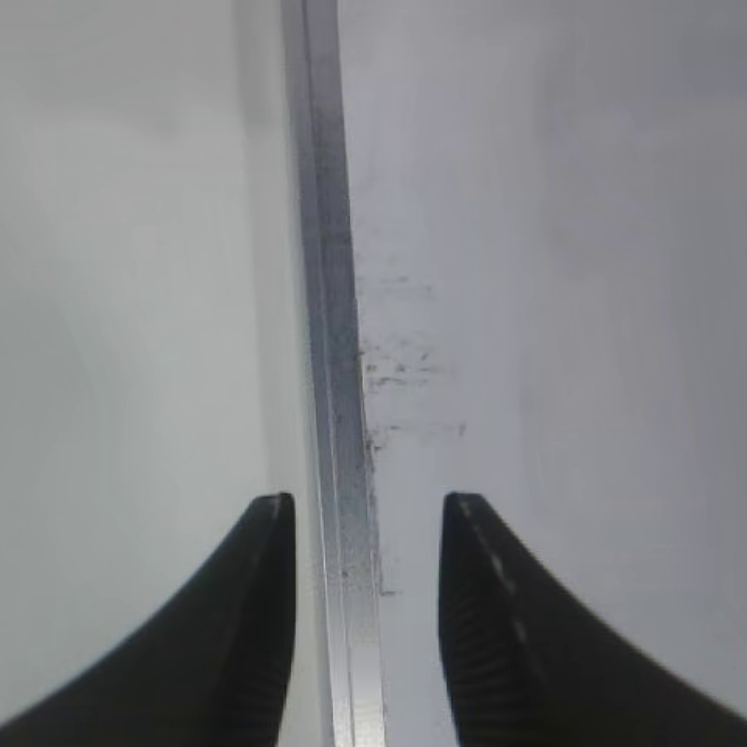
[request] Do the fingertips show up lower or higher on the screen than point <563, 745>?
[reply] The fingertips are higher in the photo.
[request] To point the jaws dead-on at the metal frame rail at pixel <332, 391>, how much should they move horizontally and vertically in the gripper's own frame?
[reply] Go 11 millimetres left and 30 millimetres down.
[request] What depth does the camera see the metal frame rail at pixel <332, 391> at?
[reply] The depth is 256 millimetres.
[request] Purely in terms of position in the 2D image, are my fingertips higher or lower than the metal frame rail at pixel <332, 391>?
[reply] The fingertips are lower in the 2D image.
